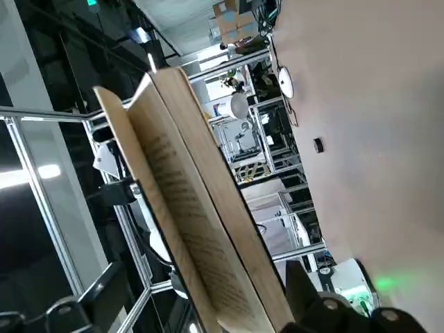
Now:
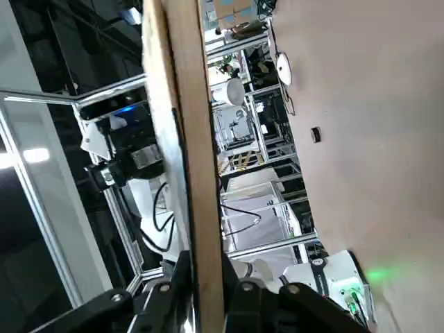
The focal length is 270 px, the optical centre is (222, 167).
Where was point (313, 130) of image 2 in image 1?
[316, 140]
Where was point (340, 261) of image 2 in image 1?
[347, 270]
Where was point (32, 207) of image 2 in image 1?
[46, 220]
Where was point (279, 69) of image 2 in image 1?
[281, 82]
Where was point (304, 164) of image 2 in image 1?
[309, 173]
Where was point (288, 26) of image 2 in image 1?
[288, 42]
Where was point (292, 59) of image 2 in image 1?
[293, 73]
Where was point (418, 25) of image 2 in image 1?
[403, 44]
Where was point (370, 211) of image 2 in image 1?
[374, 218]
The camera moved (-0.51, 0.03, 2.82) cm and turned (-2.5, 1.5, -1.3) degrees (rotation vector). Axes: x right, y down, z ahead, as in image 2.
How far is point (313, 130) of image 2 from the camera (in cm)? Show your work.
In image 1: (316, 140)
Lens distortion: small
Without the rotation = (316, 140) rotated by (2.5, -1.5, 1.3) degrees = (309, 130)
Shift in x = 309 − 313 = -4 px, too small to triangulate
Depth ≈ 96.7 cm
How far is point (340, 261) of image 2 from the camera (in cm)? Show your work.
In image 1: (347, 270)
Lens distortion: small
Without the rotation = (347, 270) rotated by (2.5, -1.5, 1.3) degrees = (334, 258)
Shift in x = 334 − 340 = -6 px, too small to triangulate
Depth ≈ 91.4 cm
